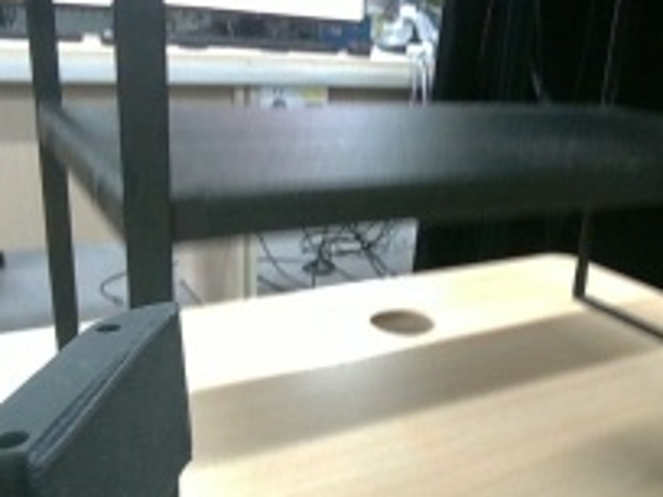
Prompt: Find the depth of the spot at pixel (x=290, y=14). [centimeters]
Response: Its depth is about 183.3 cm.

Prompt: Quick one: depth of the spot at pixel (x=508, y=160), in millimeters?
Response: 264 mm or so.

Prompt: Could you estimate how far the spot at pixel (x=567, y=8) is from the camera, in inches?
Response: About 50.3 in from the camera.

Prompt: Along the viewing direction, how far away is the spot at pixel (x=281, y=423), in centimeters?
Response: Close to 41.8 cm.

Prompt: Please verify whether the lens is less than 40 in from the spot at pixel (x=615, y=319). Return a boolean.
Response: True

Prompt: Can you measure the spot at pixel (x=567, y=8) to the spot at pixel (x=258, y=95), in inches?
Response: It's about 24.7 in.

